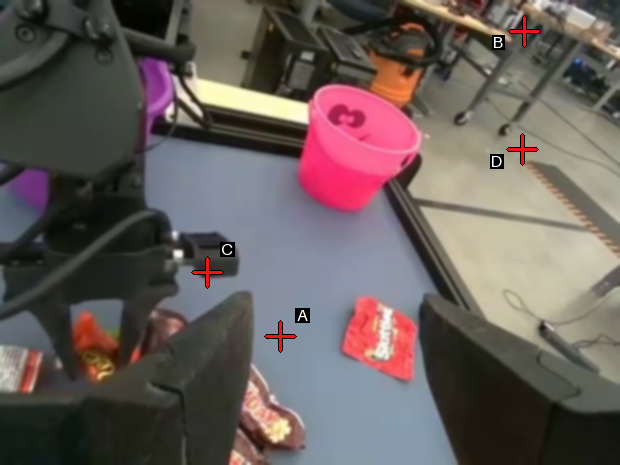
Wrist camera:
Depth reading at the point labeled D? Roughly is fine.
It's roughly 3.7 m from the lens.
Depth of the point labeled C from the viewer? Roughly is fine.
Close to 0.3 m.
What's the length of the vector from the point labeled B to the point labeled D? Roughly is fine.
That's roughly 1.0 m.
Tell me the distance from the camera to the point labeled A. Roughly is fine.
The depth is 0.4 m.
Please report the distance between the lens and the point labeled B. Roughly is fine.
3.3 m from the camera.
